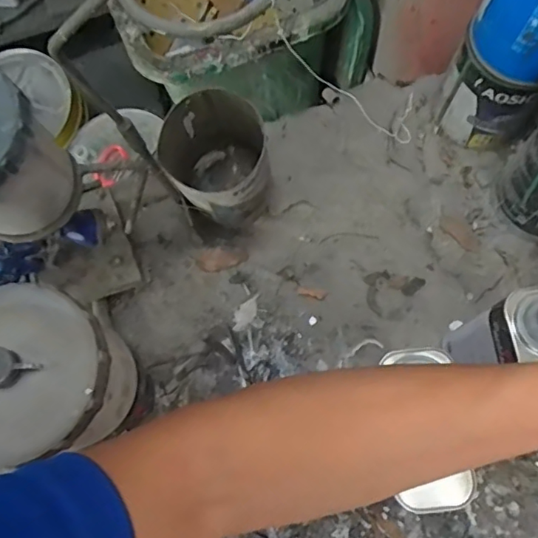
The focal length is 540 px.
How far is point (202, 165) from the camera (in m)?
0.512
